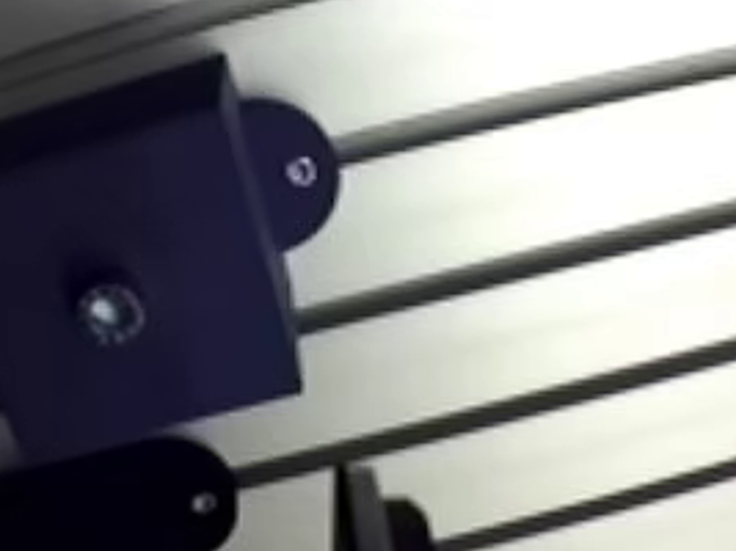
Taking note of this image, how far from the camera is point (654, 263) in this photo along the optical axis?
33.6 cm

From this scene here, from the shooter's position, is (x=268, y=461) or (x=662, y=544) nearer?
(x=268, y=461)

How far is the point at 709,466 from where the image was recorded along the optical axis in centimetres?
37.6

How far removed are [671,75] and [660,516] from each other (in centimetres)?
16.2

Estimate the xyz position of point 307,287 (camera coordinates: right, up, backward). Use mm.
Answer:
(-19, -4, -325)

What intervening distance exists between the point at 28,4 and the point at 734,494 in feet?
0.977

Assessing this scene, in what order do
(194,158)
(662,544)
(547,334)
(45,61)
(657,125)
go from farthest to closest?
1. (662,544)
2. (547,334)
3. (657,125)
4. (45,61)
5. (194,158)

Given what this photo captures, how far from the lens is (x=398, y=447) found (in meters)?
0.354

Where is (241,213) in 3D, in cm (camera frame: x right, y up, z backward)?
(-2.9, 1.4, -24.0)

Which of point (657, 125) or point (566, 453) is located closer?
point (657, 125)

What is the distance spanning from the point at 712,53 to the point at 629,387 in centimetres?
11.6

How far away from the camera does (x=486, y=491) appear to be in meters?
0.362

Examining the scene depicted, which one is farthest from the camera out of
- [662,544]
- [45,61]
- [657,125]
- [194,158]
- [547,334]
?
[662,544]

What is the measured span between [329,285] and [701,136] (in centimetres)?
12.7

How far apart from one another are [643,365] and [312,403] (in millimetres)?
115

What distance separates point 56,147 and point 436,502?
0.628 ft

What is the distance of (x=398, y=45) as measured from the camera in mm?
300

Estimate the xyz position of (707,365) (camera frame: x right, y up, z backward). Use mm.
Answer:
(119, -30, -356)

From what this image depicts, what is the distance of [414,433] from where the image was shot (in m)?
0.356

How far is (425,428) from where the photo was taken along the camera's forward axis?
35.7 centimetres

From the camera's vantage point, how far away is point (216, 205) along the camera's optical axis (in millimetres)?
239

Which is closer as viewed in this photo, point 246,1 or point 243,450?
point 246,1

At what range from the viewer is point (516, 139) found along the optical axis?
0.315 metres
